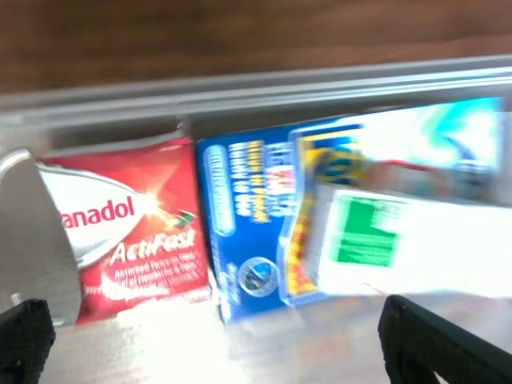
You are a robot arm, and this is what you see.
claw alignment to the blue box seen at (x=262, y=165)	Right: 28 millimetres; up: 8 millimetres.
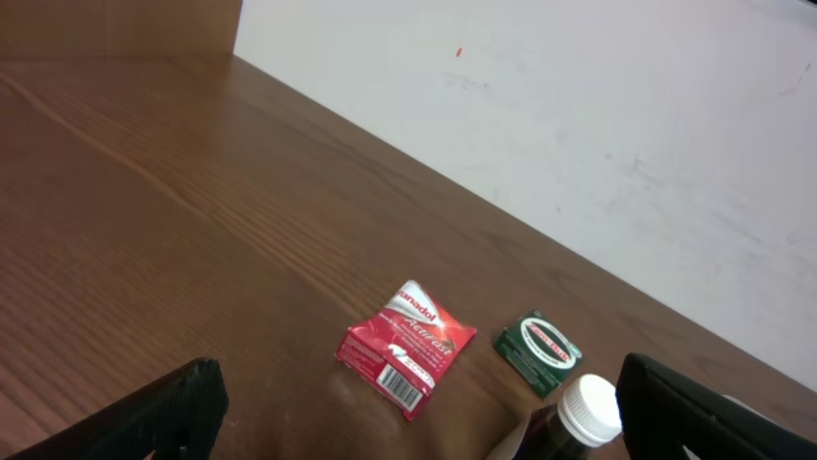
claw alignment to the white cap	Right: 88 millimetres; down: 94 millimetres.
